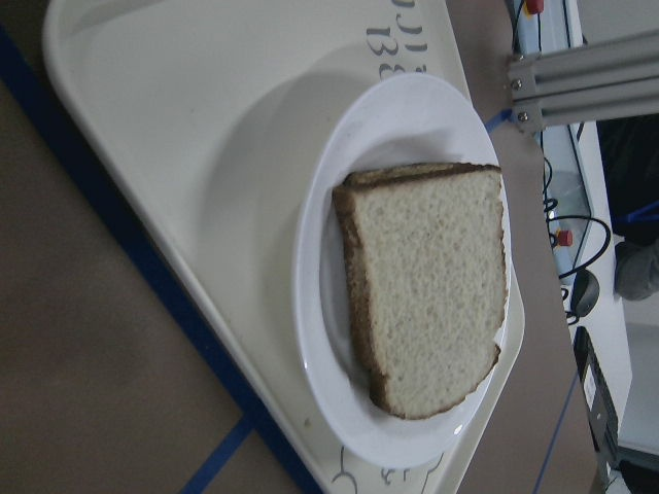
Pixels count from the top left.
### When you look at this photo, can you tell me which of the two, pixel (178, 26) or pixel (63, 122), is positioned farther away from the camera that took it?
Pixel (178, 26) is further.

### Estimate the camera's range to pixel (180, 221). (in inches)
Pixel (180, 221) sits about 7.6 inches away.

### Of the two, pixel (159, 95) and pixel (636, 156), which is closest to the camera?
Pixel (159, 95) is nearer the lens.

